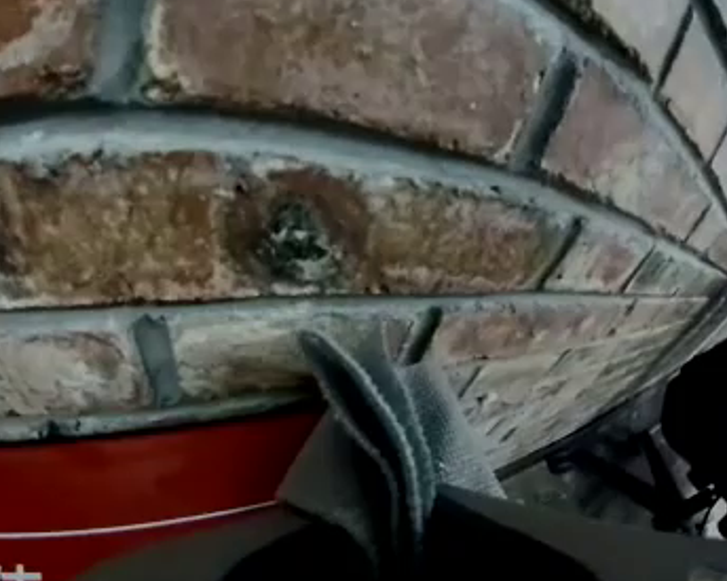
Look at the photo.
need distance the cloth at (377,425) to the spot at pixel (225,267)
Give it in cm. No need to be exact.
7 centimeters
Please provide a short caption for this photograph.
Folded grey fabric before weathered brickwork
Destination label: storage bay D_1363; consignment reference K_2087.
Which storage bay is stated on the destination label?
The storage bay stated on the label is D_1363.
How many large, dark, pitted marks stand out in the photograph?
One
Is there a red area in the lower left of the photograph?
Yes, there is a red area in the lower left.
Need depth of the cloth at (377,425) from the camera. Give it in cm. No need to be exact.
7 centimeters
